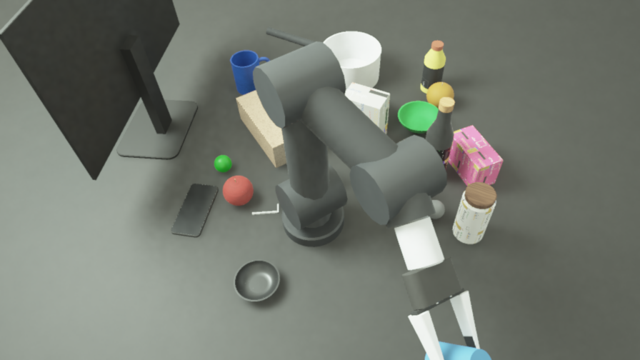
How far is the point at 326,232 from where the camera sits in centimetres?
103.8

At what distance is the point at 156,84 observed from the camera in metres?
1.215

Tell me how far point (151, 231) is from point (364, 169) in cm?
60.4

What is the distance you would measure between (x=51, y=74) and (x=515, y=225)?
38.83 inches

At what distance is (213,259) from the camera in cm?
104.9

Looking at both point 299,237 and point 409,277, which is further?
point 299,237

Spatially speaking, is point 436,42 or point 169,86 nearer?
point 436,42

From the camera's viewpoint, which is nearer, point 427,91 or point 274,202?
point 274,202

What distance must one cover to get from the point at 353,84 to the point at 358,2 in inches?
26.14

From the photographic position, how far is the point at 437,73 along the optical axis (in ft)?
4.267

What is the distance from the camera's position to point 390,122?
1.291 m

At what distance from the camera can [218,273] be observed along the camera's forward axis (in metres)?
1.026

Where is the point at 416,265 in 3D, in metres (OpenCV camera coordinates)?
(0.148, 0.132, 0.740)

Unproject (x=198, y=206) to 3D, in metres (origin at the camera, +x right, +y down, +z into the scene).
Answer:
(-0.286, 0.062, 1.133)

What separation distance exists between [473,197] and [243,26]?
102.9 cm

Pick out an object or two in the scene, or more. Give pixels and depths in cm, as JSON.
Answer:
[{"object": "bowl", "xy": [256, 280], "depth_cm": 100.7}, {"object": "jar", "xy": [474, 212], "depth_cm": 95.1}, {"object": "pot", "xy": [347, 54], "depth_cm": 145.8}, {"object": "bottle", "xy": [433, 66], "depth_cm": 128.1}]

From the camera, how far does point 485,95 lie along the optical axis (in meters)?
1.341

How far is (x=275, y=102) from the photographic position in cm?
75.5
